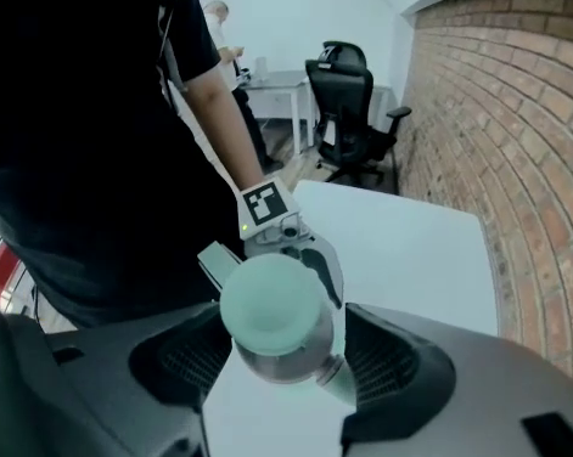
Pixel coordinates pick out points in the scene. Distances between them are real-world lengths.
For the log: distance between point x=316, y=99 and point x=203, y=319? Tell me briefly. Approximately 143.7 cm.
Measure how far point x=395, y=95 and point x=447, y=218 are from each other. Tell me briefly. My estimate is 195.2 cm.
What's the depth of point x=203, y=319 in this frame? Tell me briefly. 7.1 cm or so.
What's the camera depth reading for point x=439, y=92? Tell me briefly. Approximately 70.3 cm.
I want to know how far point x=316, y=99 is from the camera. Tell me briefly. Roughly 111.6 cm.
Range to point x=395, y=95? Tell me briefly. I'd estimate 155.6 cm.
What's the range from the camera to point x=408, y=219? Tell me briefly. Estimated at 46.0 cm.
